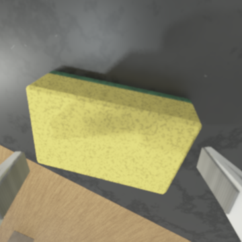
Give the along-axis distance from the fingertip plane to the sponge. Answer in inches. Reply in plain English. Roughly 0.7 inches.
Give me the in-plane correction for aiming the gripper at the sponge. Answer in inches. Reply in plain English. 0.0 inches to the left and 0.4 inches up, roughly.
